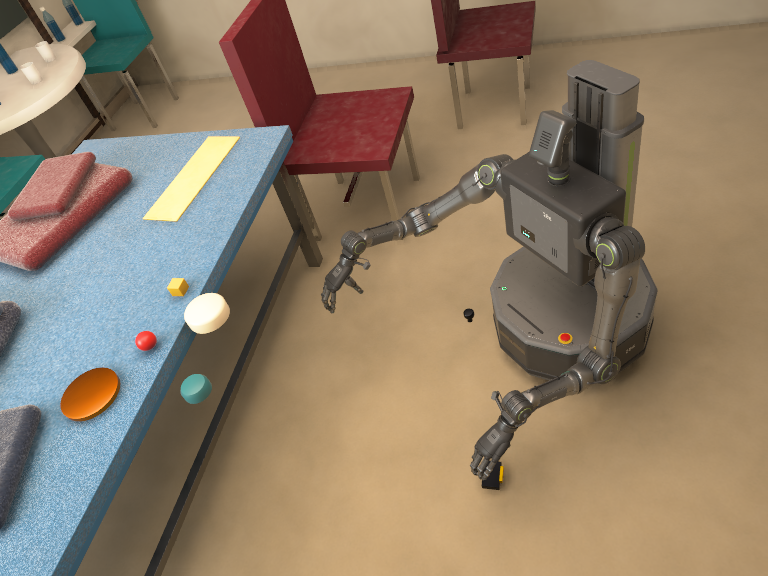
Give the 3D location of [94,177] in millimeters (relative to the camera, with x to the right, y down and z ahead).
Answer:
(-1149, -439, 2418)

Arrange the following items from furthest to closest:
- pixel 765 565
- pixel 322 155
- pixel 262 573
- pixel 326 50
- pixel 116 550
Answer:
pixel 326 50 → pixel 322 155 → pixel 116 550 → pixel 262 573 → pixel 765 565

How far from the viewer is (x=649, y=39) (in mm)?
3745

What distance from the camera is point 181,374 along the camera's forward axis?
272.4cm

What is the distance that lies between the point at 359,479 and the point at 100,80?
12.876 ft

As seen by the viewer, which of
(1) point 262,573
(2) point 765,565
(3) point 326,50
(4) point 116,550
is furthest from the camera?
(3) point 326,50

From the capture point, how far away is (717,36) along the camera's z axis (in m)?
3.608

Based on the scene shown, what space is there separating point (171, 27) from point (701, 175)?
3704mm

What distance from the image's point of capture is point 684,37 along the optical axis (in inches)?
144.74

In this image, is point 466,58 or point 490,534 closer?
point 490,534

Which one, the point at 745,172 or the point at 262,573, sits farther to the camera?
the point at 745,172

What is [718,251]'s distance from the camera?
254.0 centimetres

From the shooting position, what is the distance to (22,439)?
5.332 ft

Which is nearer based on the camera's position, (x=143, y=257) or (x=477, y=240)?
(x=143, y=257)

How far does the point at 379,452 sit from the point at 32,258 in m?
1.427

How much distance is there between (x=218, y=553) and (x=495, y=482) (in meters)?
0.994

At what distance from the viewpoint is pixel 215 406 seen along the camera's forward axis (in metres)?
2.562

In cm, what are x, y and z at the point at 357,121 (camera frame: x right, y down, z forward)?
(-12.4, -77.8, 284.6)

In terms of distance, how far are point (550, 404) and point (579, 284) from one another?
54.0 cm

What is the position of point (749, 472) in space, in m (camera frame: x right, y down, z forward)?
(1.157, 0.584, 1.928)

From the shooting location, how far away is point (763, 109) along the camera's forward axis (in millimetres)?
3080

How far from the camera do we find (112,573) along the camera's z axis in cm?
216.1

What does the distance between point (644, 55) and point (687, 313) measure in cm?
199.1
